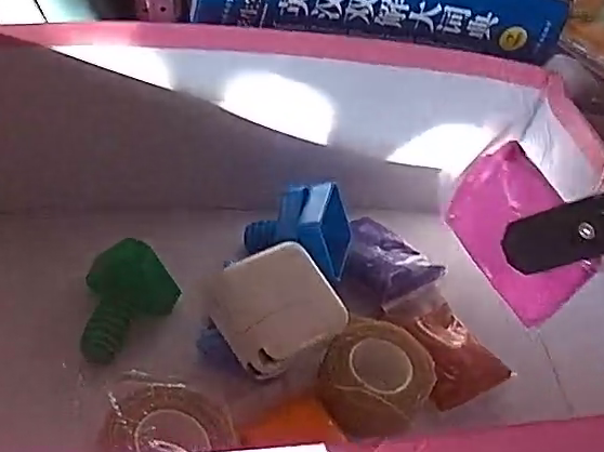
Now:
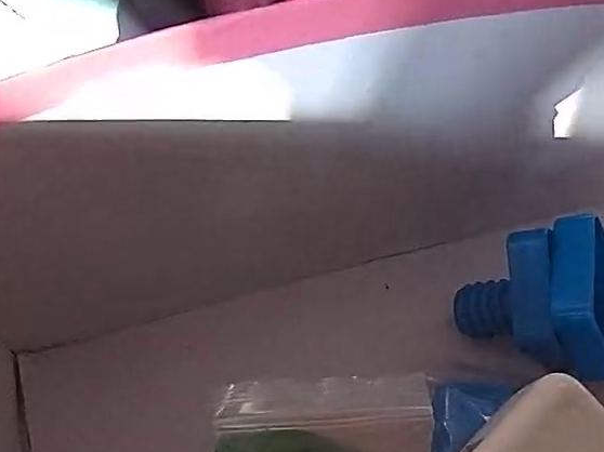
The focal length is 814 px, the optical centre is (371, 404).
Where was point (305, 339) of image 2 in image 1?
[153, 238]
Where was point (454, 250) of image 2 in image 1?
[252, 212]
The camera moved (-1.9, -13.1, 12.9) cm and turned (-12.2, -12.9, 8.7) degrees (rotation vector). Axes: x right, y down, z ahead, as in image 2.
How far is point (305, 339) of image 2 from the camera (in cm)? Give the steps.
Match in image 1: (153, 238)
Lens distortion: too large to triangulate
Estimated depth ≈ 24.4 cm
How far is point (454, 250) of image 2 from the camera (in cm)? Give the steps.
Match in image 1: (252, 212)
Lens distortion: too large to triangulate
Estimated depth ≈ 25.7 cm
